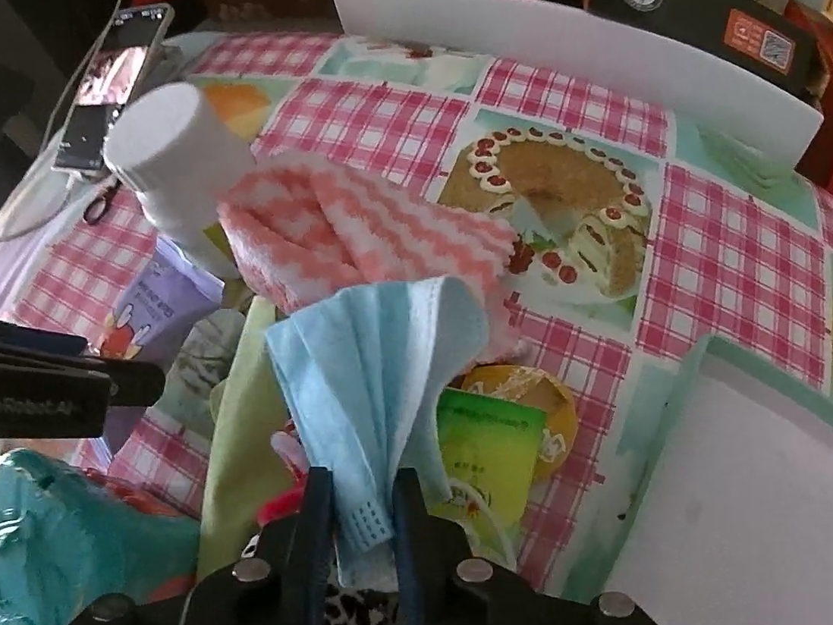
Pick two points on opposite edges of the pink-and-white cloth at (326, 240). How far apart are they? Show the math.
True span ~ 12.1 cm
Edges: (219, 215), (499, 282)
Span in the image = sqrt((499 - 219)**2 + (282 - 215)**2) = 288 px
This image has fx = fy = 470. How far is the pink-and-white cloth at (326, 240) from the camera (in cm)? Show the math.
Depth = focal length * true span / span in the image = 470 * 12.1 / 288 = 19.7 cm
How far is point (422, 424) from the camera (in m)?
0.13
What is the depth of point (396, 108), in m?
0.26
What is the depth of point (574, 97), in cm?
23.6
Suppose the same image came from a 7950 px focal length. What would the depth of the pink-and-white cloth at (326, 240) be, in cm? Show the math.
Depth = focal length * true span / span in the image = 7950 * 12.1 / 288 = 334.0 cm
